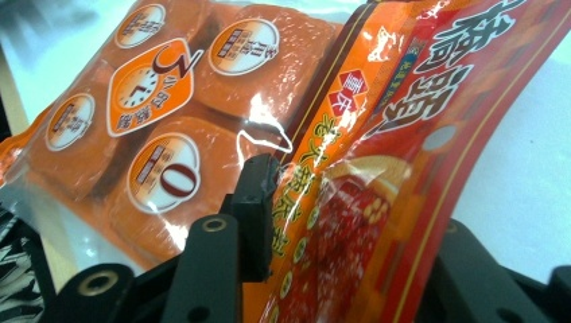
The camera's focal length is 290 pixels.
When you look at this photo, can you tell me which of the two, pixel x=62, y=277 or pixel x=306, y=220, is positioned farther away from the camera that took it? Pixel x=62, y=277.
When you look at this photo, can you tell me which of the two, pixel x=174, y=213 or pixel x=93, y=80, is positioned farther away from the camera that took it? Pixel x=93, y=80.
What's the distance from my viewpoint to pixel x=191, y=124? 13.3 cm.
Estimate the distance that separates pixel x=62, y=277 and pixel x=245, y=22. 16.3 cm.
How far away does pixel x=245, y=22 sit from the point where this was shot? 15.0 cm.
